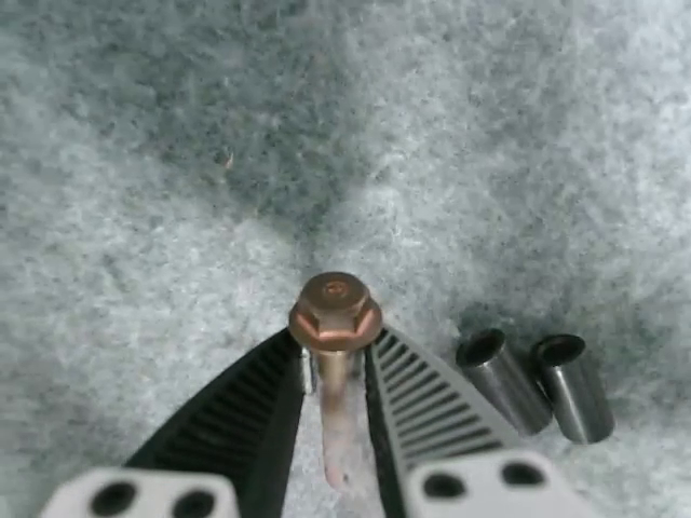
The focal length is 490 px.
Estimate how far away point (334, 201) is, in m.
0.15
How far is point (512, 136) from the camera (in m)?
0.15
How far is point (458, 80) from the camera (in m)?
0.15
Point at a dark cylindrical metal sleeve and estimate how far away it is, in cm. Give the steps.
Position in the image: (486, 360)
Edges: (472, 338), (540, 429)
Size in pixels = sqrt((540 - 472)**2 + (429 - 338)**2) = 114 px
Real size ~ 3.6 cm
Depth = focal length * real size / size in pixels = 490 * 3.6 / 114 = 15.5 cm
